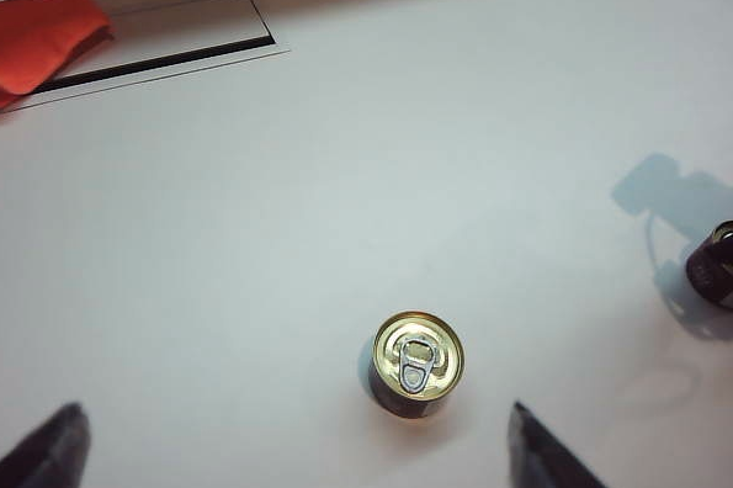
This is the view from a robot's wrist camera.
### how much left or right till im lined up with the carried can at column 417, row 366
Answer in meters.
right 0.047 m

### How far should I advance the hand so its fingertips are level with the carried can at column 417, row 366? Answer in meters.
0.174 m

